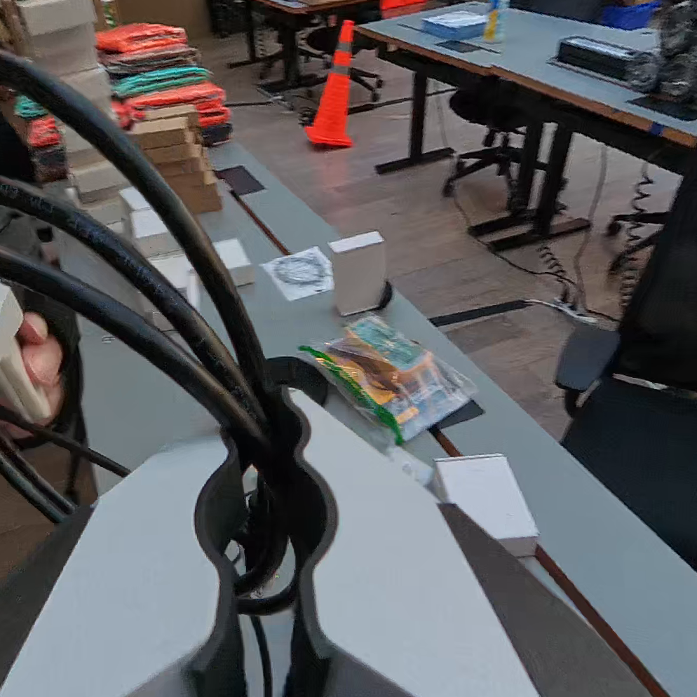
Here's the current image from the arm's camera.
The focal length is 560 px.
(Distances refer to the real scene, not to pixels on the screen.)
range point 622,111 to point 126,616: 2.3 meters
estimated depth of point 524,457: 1.0 meters
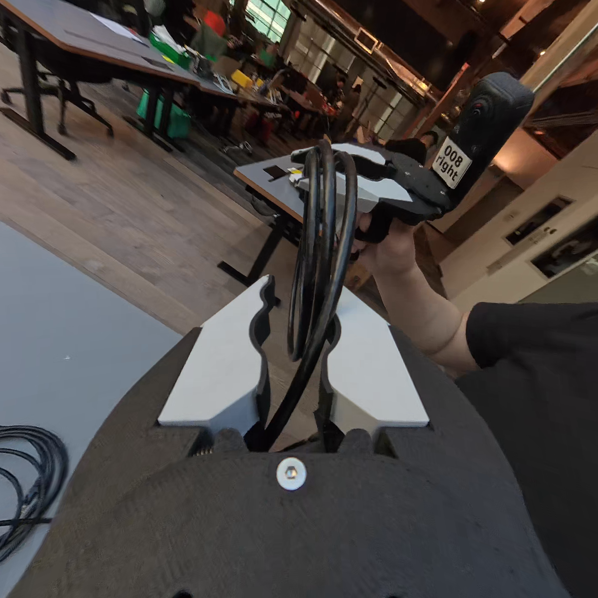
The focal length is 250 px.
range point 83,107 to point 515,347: 3.2 meters
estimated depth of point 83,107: 2.1 meters
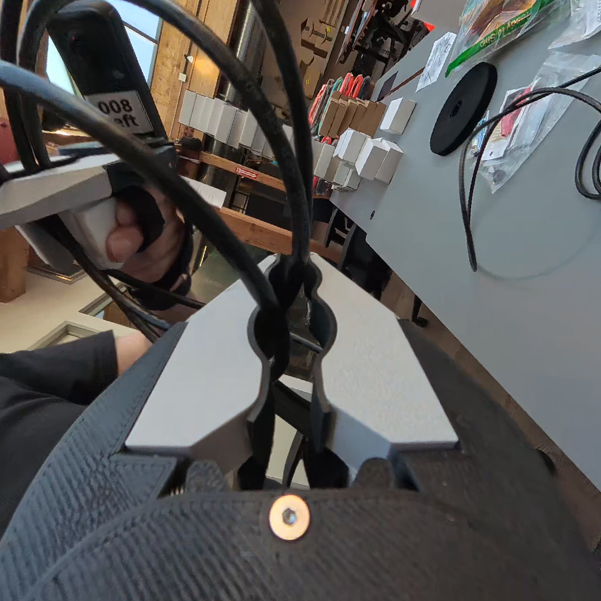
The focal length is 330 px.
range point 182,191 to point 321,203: 2.9 meters
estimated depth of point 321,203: 2.9 meters
